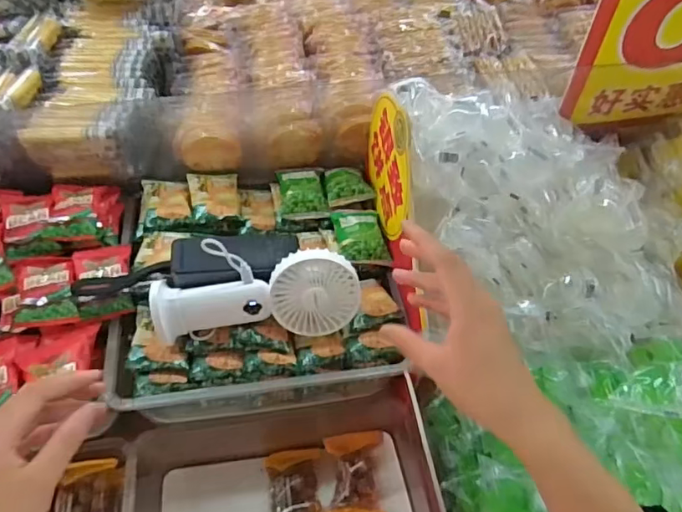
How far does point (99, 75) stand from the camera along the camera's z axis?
66.0 centimetres

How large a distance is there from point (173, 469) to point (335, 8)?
0.671 meters

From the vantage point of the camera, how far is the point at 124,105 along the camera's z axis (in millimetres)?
617

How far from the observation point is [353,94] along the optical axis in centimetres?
64.7

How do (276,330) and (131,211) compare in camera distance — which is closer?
(276,330)

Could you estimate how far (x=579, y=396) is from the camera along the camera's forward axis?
1.656 feet

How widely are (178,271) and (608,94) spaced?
1.790 ft

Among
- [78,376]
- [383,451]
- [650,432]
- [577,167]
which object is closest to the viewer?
[78,376]

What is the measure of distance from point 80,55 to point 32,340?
0.387 m

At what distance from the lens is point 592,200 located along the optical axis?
500 mm

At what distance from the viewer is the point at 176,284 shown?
0.503m

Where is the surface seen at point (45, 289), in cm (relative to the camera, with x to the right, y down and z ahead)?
(-29.5, 3.3, 51.9)

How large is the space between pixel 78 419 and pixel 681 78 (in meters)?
0.719

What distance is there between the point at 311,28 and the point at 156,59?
226 mm

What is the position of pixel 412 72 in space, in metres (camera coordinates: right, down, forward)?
(0.096, -0.247, 0.701)

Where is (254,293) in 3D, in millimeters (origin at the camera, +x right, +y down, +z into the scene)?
(-83, 36, 499)

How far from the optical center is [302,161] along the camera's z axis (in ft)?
2.165

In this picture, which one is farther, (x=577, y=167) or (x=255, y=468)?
(x=255, y=468)

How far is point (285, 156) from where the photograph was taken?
0.652 m

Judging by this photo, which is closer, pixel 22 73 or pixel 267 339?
pixel 267 339

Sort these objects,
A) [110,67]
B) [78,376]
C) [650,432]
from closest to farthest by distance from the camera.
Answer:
[78,376]
[650,432]
[110,67]

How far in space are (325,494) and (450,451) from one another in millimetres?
169

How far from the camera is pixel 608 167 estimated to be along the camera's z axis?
554 mm
